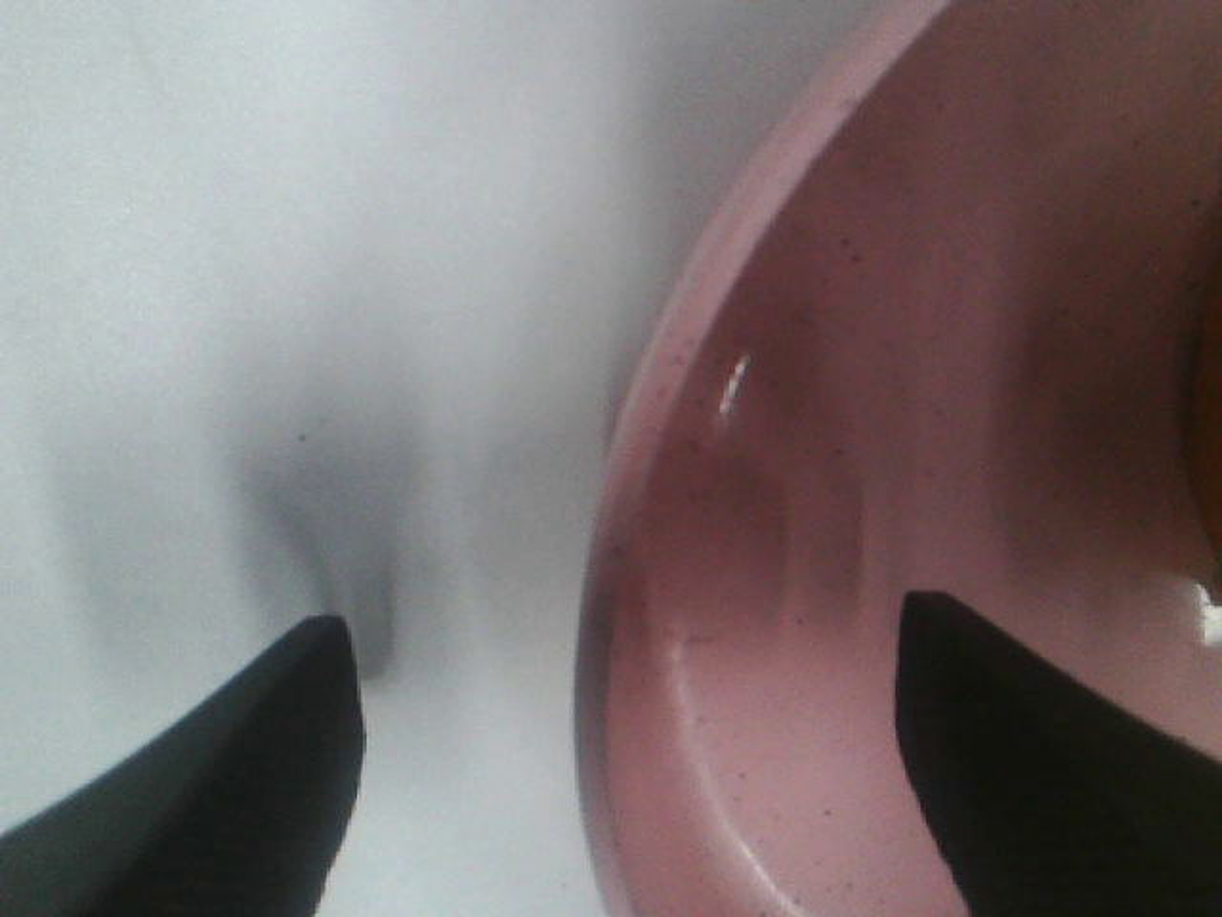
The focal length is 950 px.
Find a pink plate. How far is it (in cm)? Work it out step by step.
Pixel: (896, 383)
Edges: (610, 458), (1184, 458)
Size in pixels = 1184 − 610 = 574 px
True size ≈ 8.2 cm
Distance = focal length × true size ÷ size in pixels = 950 × 8.2 ÷ 574 = 13.6 cm
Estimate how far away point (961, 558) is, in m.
0.135
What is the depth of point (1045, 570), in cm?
13.8
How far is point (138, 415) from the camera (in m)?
0.117
